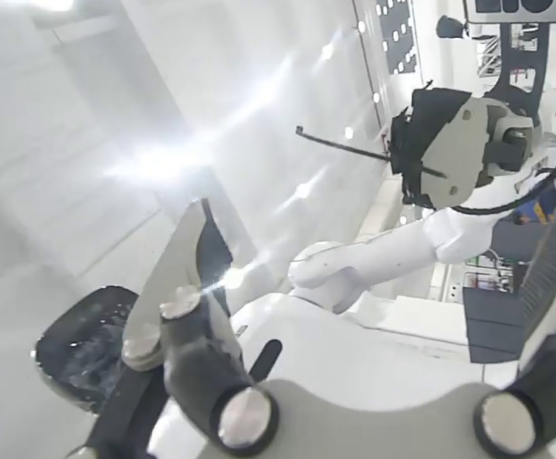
**Question:** I'd like the distance from the camera to pixel <189, 184>. Round it. Spell it out.
**Answer:** Four hundred fifty-four centimetres

**Question:** Distance of pixel <445, 234> from the lens? Round it. Spell it out.
**Answer:** Fifty centimetres

**Question:** Looking at this photo, is pixel <137, 441> or pixel <59, 179> farther from where the picture was taken?
**Answer:** Pixel <59, 179>

**Question:** By how much does the camera's distance to pixel <198, 46> exceed its distance to pixel <171, 350>? Round it. Spell it out.
**Answer:** Four hundred twenty-four centimetres

**Question:** Can you tell how far pixel <4, 170> is from the camera? Round it. Spell it out.
**Answer:** Three hundred twenty-six centimetres

